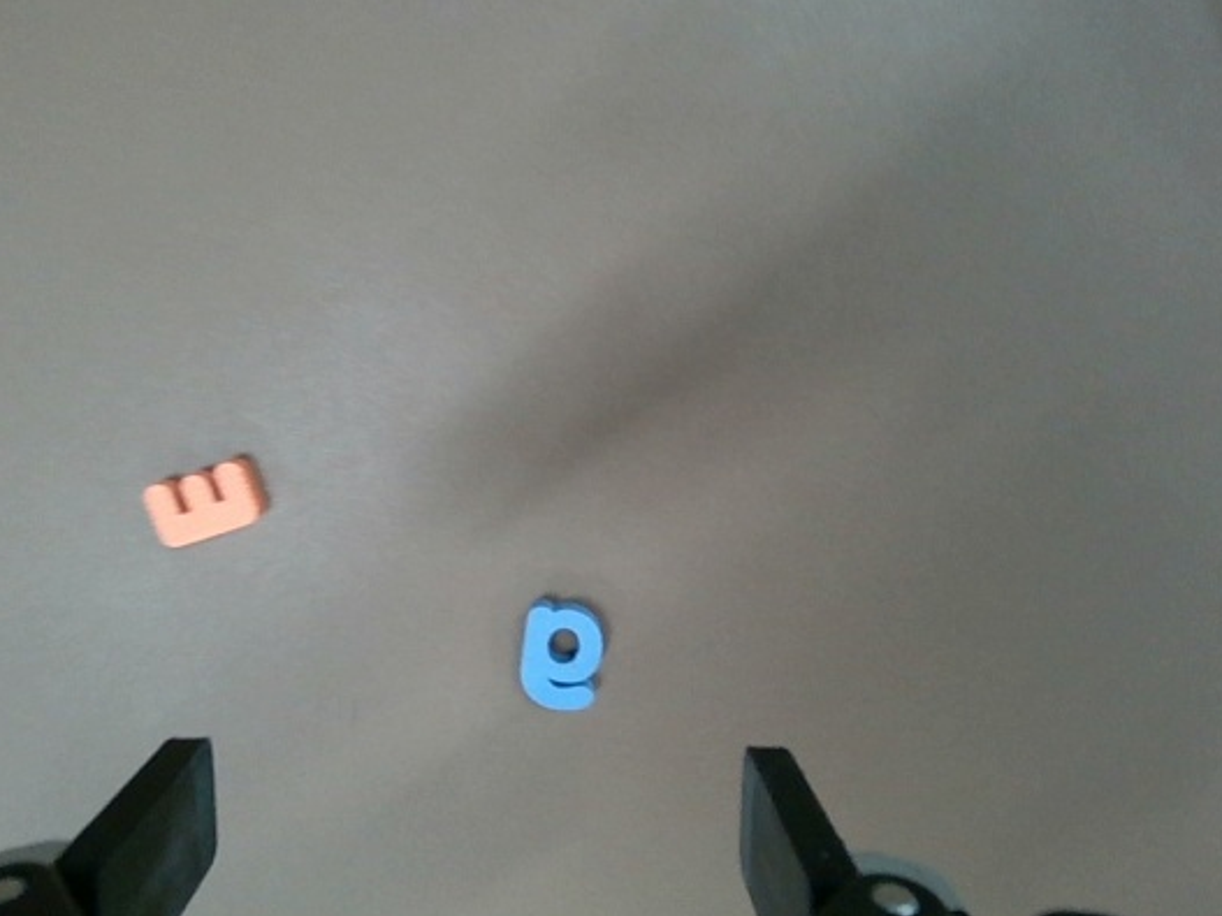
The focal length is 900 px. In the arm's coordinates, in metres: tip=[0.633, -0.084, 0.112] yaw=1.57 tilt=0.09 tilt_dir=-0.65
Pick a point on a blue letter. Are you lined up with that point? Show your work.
Blue letter: at (564, 657)
Going straight down, the gripper lands at: (522, 591)
Offset right in the image: about 0.013 m
Offset up in the image: about -0.020 m
Image right, in the arm's axes = (cos(yaw), sin(yaw)) = (cos(1.57), sin(1.57)) = (0.001, 1.000)
Image up, in the arm's axes = (-sin(yaw), cos(yaw)) = (-1.000, 0.001)
Move = offset right * image right + offset up * image up = 0.013 * (0.001, 1.000) + (-0.020) * (-1.000, 0.001) = (0.020, 0.013) m
Goal = tip + move = (0.633, -0.084) + (0.020, 0.013) = (0.653, -0.071) m
Length of the move = sqrt(0.020^2 + 0.013^2) = 0.024 m
Lined up (within 0.02 m)? 0.024 >= 0.02, so no
